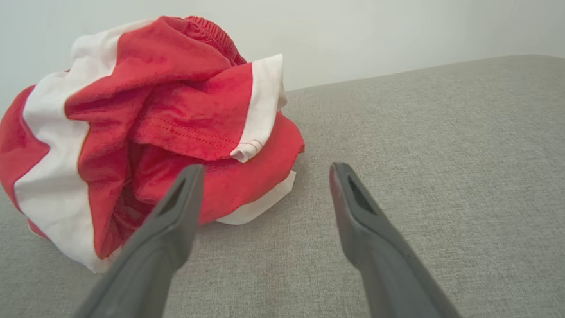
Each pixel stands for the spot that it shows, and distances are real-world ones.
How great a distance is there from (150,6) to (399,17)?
449 millimetres

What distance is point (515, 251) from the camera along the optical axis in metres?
0.185

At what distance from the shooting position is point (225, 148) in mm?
200

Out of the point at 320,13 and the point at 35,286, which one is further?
the point at 320,13

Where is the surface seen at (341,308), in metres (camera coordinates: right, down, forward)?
(0.034, 0.085, 0.178)

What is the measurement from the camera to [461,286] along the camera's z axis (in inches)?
6.88

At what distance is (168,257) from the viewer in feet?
0.264

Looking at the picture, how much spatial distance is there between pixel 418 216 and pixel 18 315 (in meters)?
0.292

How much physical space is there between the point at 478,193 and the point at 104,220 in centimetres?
25.5

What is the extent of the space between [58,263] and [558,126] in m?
0.436

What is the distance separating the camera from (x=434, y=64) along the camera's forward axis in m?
0.601

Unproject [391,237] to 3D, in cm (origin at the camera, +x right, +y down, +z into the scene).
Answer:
(2.7, 1.9, 7.8)

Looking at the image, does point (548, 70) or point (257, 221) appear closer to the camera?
point (257, 221)

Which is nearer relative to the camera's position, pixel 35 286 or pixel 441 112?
pixel 35 286

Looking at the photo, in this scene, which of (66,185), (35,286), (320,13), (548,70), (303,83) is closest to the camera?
(66,185)

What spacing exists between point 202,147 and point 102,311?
0.146 meters

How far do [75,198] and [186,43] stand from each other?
123mm

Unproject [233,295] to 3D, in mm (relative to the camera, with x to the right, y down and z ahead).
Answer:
(-31, 86, 196)

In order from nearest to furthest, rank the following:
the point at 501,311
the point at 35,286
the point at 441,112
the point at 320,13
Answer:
the point at 501,311 → the point at 35,286 → the point at 441,112 → the point at 320,13

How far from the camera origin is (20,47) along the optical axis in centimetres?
61.3

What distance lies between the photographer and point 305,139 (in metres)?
0.319

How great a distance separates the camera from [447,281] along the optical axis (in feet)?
0.584

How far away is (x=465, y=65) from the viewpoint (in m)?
0.432
